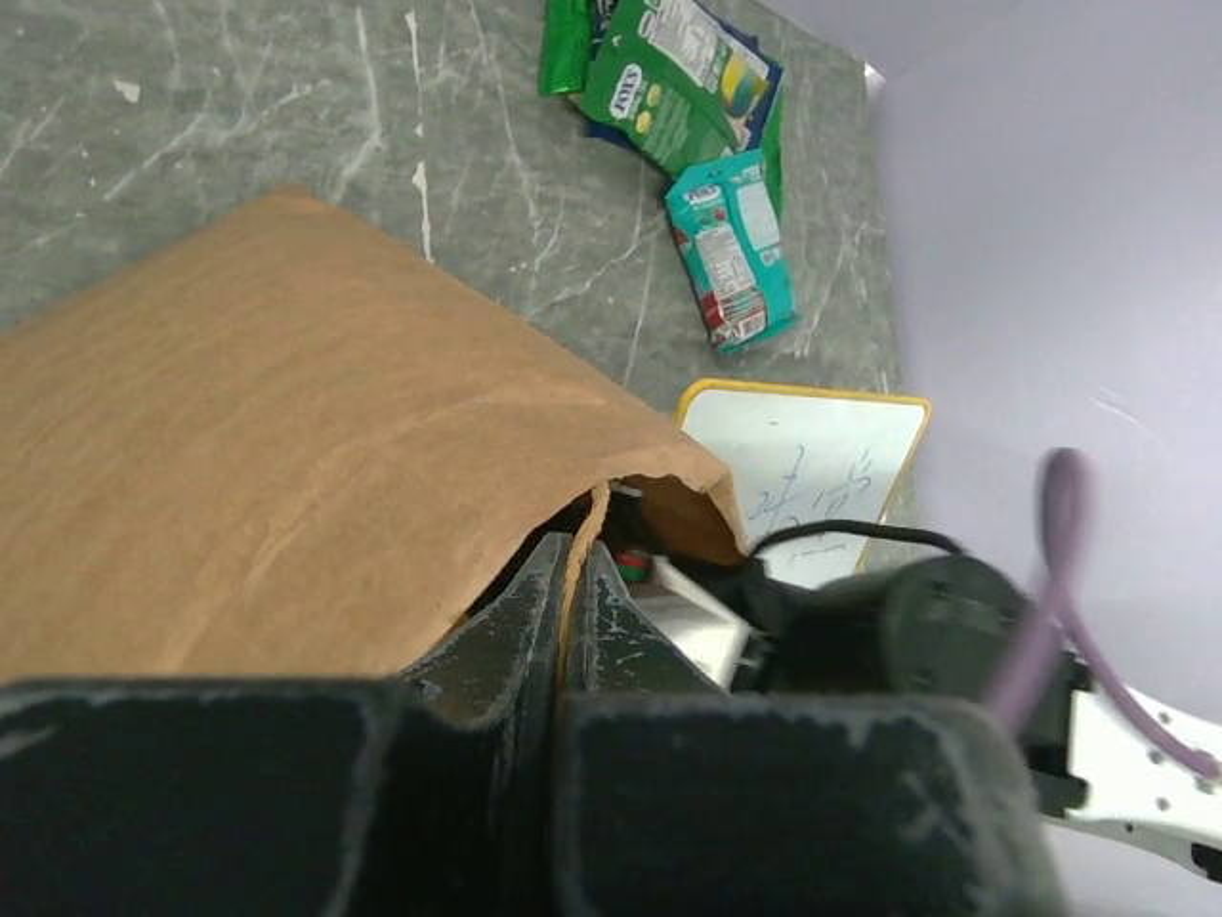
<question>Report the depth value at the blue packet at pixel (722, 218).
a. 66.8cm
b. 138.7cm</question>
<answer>a</answer>
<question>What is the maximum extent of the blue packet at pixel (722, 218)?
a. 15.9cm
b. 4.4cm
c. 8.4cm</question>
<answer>a</answer>
